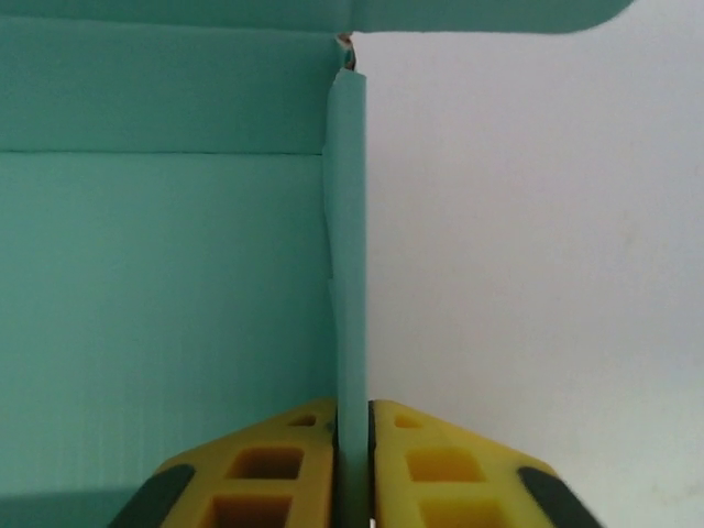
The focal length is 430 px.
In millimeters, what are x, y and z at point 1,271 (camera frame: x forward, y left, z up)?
(101, 84, -2)

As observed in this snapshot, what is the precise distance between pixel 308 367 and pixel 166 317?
37 mm

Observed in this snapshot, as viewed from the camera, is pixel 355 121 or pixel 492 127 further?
pixel 492 127

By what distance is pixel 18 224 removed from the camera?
0.334ft

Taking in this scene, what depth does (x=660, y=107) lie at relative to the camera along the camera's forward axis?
0.433 ft

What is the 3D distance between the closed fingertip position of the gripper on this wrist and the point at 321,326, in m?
0.03

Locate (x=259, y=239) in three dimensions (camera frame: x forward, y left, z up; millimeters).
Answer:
(108, 24, 6)

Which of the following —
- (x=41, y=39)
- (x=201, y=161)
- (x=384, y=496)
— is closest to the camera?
(x=384, y=496)

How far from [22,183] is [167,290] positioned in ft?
0.14

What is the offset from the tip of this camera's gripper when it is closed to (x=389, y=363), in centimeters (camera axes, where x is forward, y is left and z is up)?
(2.1, -0.8, 0.9)

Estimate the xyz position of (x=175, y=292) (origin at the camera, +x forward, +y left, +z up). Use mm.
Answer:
(104, 44, -7)

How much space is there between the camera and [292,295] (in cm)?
10.7

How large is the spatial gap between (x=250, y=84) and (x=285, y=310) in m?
0.05

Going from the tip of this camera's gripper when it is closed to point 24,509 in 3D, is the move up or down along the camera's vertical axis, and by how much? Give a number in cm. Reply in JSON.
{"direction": "down", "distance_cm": 2.1}

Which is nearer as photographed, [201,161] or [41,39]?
[41,39]

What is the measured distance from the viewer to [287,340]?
0.11m

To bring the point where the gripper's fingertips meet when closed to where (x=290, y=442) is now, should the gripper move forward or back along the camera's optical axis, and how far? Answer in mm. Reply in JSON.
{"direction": "back", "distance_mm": 21}

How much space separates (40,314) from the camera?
0.10 metres

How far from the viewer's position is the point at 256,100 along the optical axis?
3.62 inches

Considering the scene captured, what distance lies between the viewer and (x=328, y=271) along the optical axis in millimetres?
108

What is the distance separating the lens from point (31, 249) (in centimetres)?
10.1

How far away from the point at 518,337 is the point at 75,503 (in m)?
0.12

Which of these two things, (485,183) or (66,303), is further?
(485,183)

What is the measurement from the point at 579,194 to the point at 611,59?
0.04 metres

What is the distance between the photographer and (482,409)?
0.12 m

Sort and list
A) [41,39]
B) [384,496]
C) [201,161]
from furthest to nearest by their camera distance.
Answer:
[201,161], [41,39], [384,496]
